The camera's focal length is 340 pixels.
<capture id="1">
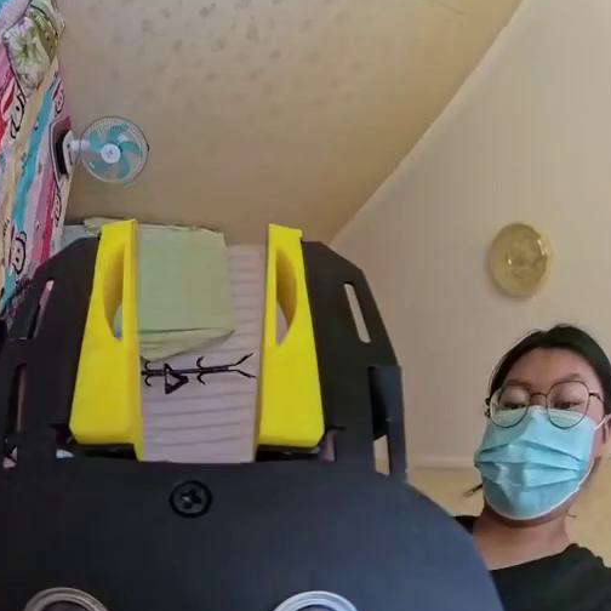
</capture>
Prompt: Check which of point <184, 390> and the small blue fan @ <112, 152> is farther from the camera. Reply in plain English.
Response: Point <184, 390> is farther.

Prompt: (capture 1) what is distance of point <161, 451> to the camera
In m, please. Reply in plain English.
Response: It's about 2.73 meters away.

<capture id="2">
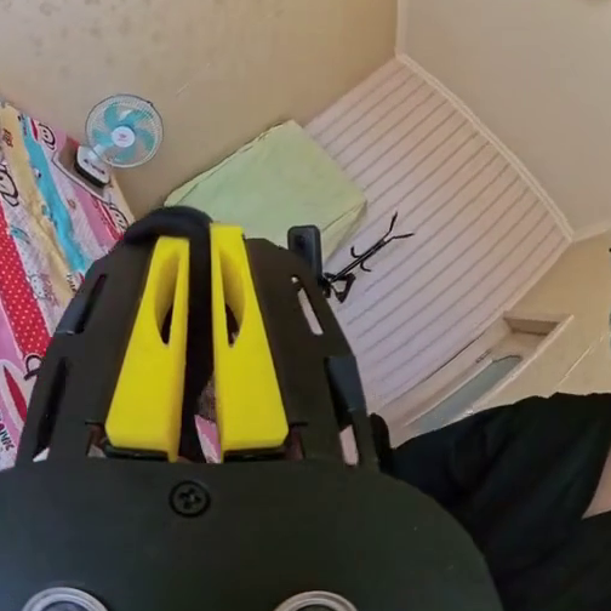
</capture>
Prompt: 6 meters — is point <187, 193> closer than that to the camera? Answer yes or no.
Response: yes

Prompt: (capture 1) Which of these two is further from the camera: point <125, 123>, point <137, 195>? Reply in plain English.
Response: Farther: point <137, 195>

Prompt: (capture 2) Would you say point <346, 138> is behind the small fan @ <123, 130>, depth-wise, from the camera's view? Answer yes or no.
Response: yes

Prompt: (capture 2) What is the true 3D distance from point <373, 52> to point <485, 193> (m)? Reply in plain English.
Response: Looks like 1.67 meters.

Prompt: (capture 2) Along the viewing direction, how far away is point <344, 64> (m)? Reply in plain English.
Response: Around 2.57 meters.

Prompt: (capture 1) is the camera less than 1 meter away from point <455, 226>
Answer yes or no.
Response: no

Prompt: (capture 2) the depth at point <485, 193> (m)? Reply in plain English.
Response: Looks like 2.90 meters.

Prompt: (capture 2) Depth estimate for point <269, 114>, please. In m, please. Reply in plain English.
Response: Estimated at 2.54 meters.

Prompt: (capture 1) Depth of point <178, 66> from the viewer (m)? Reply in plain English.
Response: That's 1.46 meters.

